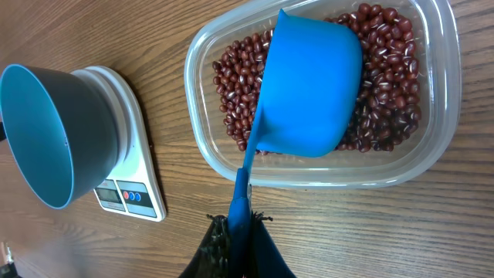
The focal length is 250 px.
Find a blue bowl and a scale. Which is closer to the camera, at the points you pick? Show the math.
Blue bowl: pixel (74, 139), depth ≈ 24.2 cm
Scale: pixel (127, 192), depth ≈ 35.8 cm
Comparison: 24.2 < 35.8
Answer: blue bowl
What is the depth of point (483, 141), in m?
0.163
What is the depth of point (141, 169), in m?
0.326
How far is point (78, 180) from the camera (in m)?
0.254
